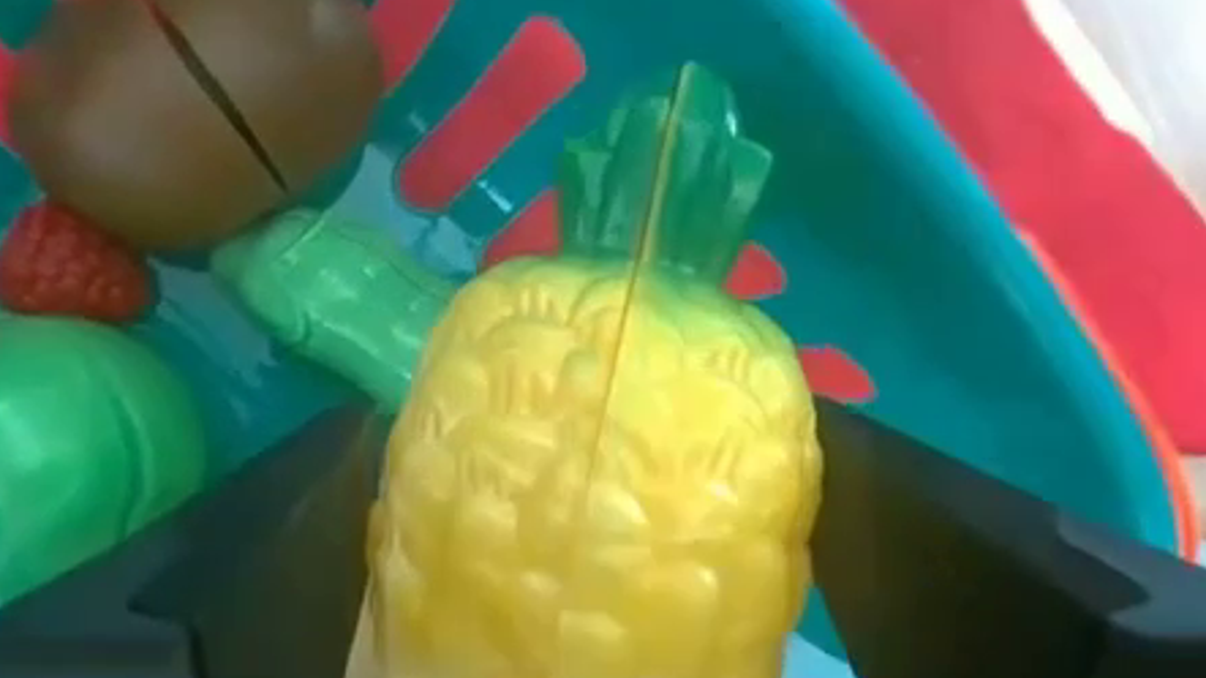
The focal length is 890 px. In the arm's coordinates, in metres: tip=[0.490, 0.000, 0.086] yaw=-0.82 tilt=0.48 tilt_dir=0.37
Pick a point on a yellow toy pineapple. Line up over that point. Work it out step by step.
Yellow toy pineapple: at (589, 524)
Where the gripper would land: (605, 439)
Offset right in the picture ≈ -0.008 m
Offset up in the picture ≈ -0.007 m
Picture right, in the arm's axes = (cos(yaw), sin(yaw)) = (cos(-0.82), sin(-0.82)) = (0.682, -0.731)
Picture up, in the arm's axes = (-sin(yaw), cos(yaw)) = (0.731, 0.682)
Move = offset right × picture right + offset up × picture up = -0.008 × (0.682, -0.731) + (-0.007) × (0.731, 0.682) = (-0.011, 0.001) m
Goal = tip + move = (0.490, 0.000) + (-0.011, 0.001) = (0.479, 0.001) m
Length of the move = √((-0.011)² + 0.001²) = 0.011 m
Lined up already (within 0.02 m)? 0.011 < 0.02, so yes
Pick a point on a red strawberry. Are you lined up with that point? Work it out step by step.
Red strawberry: at (69, 270)
Where the gripper would land: (605, 439)
Offset right in the picture ≈ -0.083 m
Offset up in the picture ≈ 0.027 m
Picture right, in the arm's axes = (cos(yaw), sin(yaw)) = (cos(-0.82), sin(-0.82)) = (0.682, -0.731)
Picture up, in the arm's axes = (-sin(yaw), cos(yaw)) = (0.731, 0.682)
Move = offset right × picture right + offset up × picture up = -0.083 × (0.682, -0.731) + 0.027 × (0.731, 0.682) = (-0.037, 0.079) m
Goal = tip + move = (0.490, 0.000) + (-0.037, 0.079) = (0.453, 0.079) m
Length of the move = √((-0.037)² + 0.079²) = 0.087 m
Lined up (within 0.02 m)? 0.087 ≥ 0.02, so no
